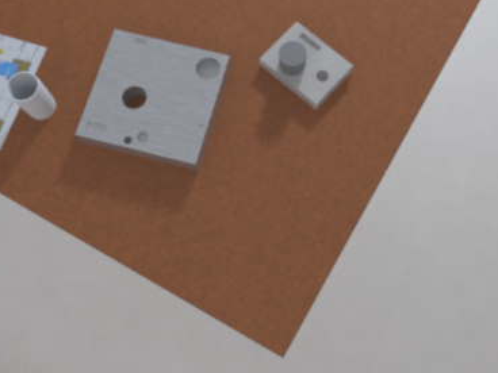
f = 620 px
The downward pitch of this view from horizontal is 73 deg.
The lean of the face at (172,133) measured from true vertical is 90 deg.
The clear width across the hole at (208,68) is 43 mm.
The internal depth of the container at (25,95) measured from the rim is 80 mm.
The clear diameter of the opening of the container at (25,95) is 50 mm.
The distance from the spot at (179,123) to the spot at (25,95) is 283 mm.
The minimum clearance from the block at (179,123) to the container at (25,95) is 65 mm.
